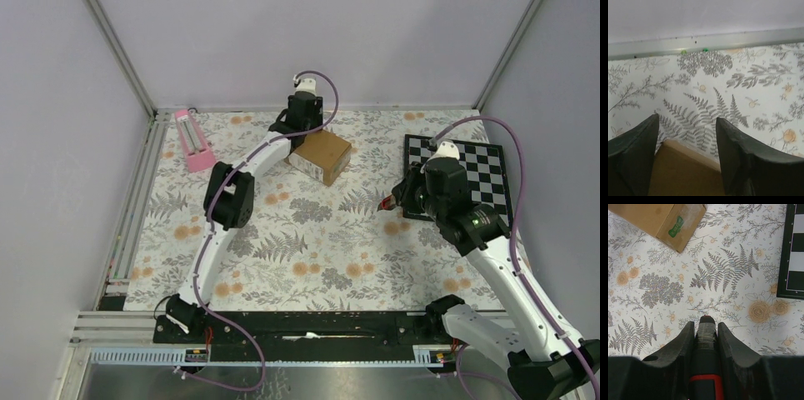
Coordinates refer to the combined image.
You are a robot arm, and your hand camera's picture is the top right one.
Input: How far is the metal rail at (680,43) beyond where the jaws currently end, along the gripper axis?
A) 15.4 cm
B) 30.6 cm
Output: A
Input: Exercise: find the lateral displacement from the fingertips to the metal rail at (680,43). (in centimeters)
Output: Left: 1.4 cm.
